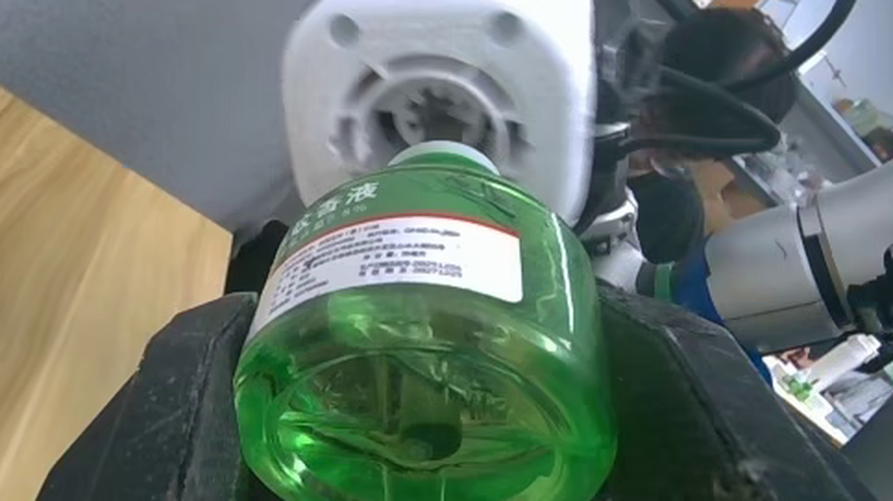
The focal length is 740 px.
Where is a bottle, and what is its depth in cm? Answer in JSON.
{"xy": [422, 391], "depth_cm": 8.0}
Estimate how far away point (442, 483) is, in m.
0.090
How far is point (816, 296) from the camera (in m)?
0.301
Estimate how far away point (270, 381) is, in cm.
8.2
